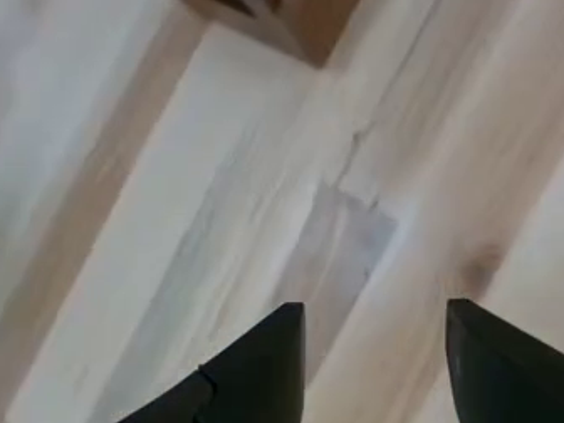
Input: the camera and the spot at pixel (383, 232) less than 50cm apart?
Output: Yes
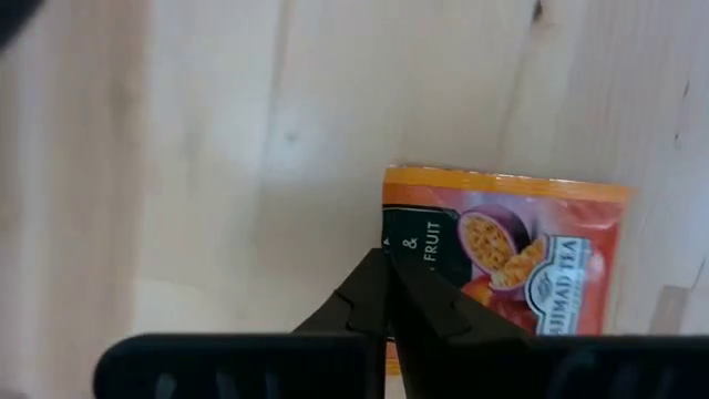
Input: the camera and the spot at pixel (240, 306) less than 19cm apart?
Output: Yes
